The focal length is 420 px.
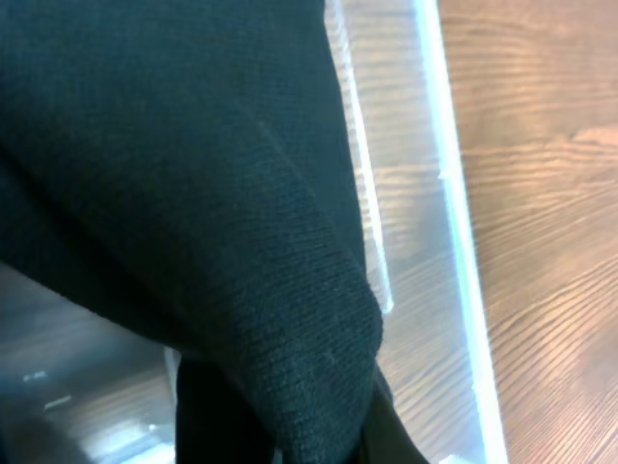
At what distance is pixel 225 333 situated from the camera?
0.238 feet

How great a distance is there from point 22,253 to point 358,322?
0.07 meters

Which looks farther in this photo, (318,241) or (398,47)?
(398,47)

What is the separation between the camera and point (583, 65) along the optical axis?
1.688 feet

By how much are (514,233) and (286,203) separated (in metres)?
0.39

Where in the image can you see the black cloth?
[161,168]

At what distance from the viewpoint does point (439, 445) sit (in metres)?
0.34

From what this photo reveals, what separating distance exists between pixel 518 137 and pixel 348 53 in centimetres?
22.7

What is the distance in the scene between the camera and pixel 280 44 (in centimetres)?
12.2

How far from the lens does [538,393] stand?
425mm

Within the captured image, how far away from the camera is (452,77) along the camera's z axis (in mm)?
368

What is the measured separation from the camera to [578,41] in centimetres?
51.1

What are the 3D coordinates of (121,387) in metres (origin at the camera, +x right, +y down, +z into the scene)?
(-0.095, 0.078, 0.211)

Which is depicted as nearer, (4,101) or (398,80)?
(4,101)

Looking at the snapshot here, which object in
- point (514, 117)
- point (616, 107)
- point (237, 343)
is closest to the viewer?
point (237, 343)

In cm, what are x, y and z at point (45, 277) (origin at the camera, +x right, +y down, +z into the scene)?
(-6.0, 1.0, 9.6)

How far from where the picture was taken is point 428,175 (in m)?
0.34

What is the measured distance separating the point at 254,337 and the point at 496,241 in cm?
37.2
